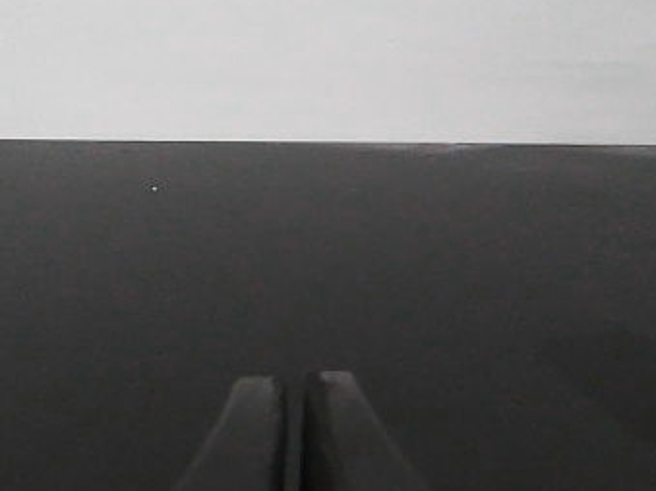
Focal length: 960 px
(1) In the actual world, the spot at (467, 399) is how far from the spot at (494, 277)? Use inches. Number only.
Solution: 6
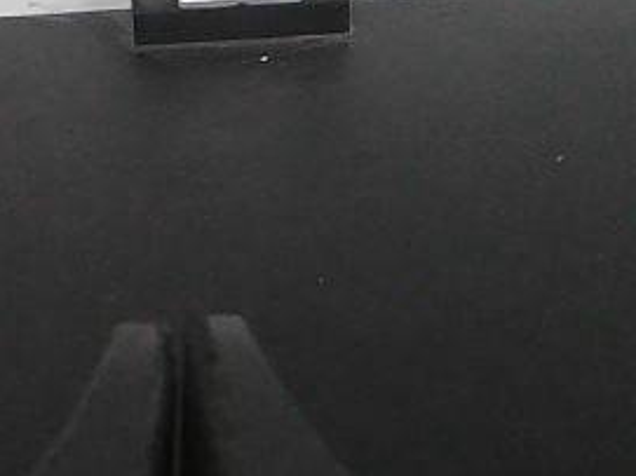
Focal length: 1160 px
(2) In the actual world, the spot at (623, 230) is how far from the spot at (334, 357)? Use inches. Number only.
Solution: 7
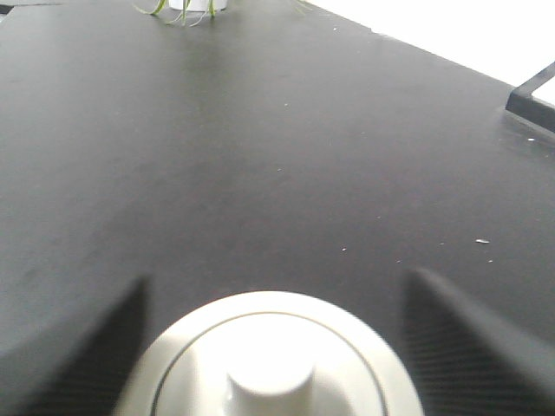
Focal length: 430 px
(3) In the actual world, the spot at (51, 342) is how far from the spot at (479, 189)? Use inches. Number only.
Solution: 15
